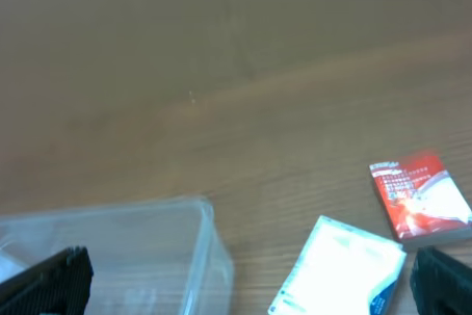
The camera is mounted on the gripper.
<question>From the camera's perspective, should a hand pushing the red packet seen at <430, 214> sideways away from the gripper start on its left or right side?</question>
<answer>left</answer>
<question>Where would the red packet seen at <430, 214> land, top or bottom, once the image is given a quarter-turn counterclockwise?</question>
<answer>top</answer>
